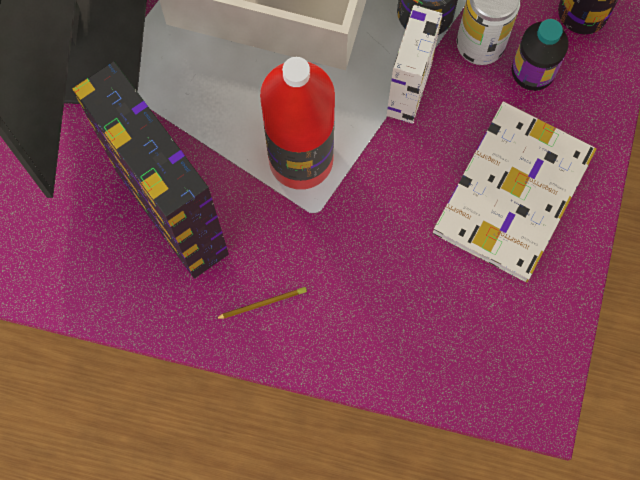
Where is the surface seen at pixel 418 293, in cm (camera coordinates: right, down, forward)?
(13.0, 7.1, 161.9)

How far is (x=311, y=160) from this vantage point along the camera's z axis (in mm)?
1543

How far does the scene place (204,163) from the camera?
65.59 inches

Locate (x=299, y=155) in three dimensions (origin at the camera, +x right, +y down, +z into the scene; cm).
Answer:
(-2.5, -10.4, 151.5)

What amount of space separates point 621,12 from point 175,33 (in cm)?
62.5

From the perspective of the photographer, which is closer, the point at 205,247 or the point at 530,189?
the point at 205,247

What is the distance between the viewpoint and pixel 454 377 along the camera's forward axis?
5.218 ft

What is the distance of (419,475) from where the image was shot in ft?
7.338

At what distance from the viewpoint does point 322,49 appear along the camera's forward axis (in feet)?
5.416

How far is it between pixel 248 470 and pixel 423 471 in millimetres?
319

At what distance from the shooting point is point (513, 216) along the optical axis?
63.98 inches

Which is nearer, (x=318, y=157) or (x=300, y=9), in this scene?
(x=318, y=157)

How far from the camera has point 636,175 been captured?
7.816 feet

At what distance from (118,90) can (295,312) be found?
0.406 metres

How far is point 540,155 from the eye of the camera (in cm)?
164.7

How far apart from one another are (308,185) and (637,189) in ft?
3.176

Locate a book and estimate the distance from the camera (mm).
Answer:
[514, 191], 1634 mm
